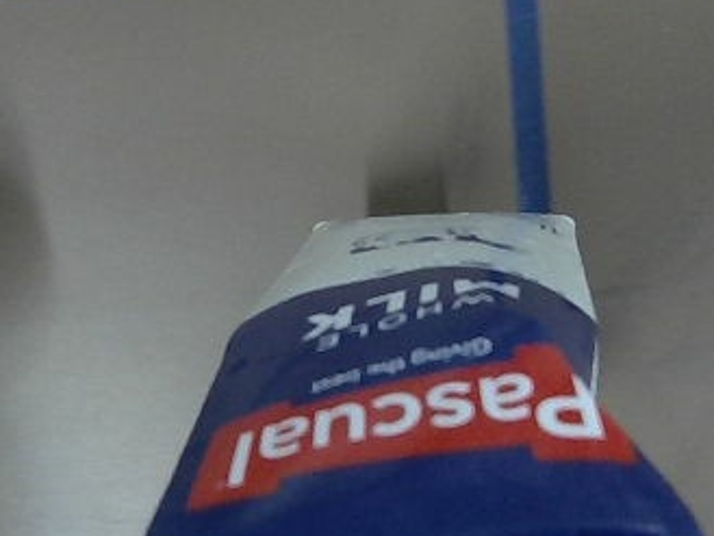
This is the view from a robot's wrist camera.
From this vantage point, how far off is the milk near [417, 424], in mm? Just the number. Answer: 135
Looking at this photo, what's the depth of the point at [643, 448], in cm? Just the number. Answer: 33.3
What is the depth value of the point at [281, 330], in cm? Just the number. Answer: 17.3
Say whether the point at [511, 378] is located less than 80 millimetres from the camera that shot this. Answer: No.
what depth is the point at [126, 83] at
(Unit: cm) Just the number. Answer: 32.7
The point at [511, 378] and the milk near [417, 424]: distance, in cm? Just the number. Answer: 1.5
